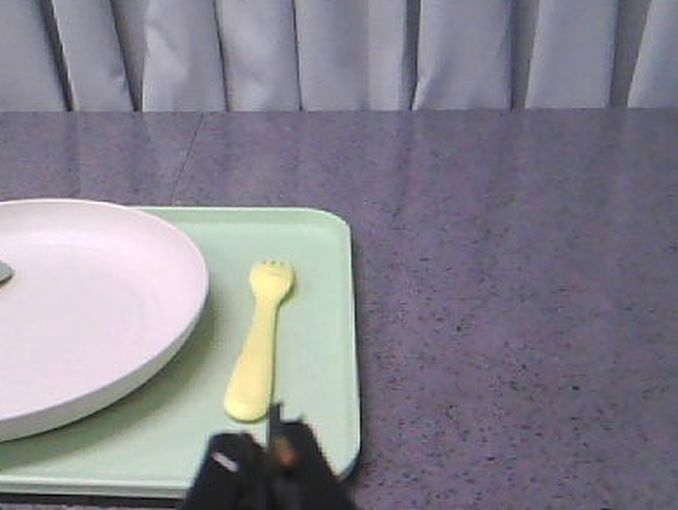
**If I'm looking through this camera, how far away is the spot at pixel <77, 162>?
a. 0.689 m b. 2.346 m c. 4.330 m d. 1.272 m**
a

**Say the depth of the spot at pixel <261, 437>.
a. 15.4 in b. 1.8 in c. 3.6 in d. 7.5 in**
a

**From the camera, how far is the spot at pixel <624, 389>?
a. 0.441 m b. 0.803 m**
a

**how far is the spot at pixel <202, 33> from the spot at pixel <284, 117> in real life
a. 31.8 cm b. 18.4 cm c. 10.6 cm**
c

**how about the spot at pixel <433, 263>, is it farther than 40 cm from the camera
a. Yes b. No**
a

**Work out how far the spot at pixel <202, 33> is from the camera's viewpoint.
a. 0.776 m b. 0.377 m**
a

